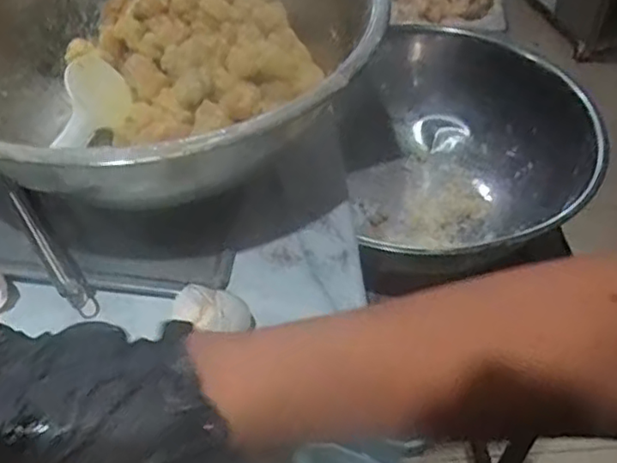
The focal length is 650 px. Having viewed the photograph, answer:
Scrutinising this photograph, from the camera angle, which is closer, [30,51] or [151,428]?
[151,428]

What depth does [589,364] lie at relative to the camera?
27.7 centimetres

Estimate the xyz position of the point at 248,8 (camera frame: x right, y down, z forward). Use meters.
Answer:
(-0.051, -0.191, 0.548)

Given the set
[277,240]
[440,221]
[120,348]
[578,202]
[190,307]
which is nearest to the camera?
[120,348]

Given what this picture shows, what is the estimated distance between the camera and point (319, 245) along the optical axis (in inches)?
18.83

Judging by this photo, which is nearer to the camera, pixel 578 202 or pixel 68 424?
pixel 68 424

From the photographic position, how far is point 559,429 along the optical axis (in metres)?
0.294

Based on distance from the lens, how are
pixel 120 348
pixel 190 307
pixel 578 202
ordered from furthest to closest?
1. pixel 578 202
2. pixel 190 307
3. pixel 120 348

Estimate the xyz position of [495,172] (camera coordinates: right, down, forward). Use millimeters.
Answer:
(195, -63, 694)

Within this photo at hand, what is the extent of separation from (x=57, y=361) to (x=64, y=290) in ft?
0.581

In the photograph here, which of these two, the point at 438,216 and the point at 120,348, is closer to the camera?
the point at 120,348

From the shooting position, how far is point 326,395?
0.912ft

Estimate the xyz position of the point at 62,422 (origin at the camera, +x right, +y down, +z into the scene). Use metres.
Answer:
(-0.094, 0.073, 0.249)

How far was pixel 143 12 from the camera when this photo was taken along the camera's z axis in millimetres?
568

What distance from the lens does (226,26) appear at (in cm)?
52.5

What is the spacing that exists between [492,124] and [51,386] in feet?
1.881

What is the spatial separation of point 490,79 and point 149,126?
389 mm

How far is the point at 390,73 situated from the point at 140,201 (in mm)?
384

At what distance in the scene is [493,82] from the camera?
27.66 inches

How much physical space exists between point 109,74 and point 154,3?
76 millimetres

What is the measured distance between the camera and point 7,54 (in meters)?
0.529

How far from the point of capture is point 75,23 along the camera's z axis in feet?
1.903

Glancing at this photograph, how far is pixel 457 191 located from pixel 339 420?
451mm
